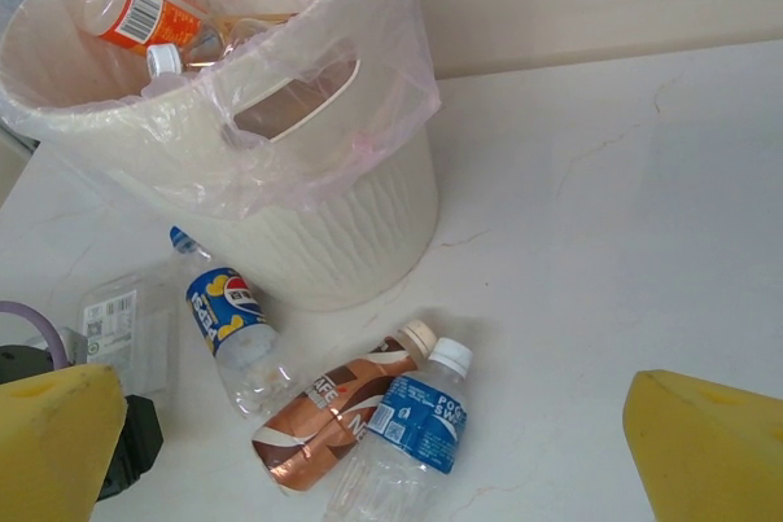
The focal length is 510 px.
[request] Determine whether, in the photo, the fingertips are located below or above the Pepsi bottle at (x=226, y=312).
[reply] below
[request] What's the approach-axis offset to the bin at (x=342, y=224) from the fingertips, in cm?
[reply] about 25.1 centimetres
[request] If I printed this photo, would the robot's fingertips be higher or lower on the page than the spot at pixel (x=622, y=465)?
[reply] higher
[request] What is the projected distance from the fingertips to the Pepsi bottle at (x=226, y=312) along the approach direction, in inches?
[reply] about 11.5 inches
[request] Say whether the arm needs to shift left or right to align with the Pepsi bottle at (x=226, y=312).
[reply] left
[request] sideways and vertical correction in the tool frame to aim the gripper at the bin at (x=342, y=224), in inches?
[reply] left: 0.8 inches, down: 3.9 inches
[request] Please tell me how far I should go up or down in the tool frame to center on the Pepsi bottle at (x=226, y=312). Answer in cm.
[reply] down: 21.2 centimetres
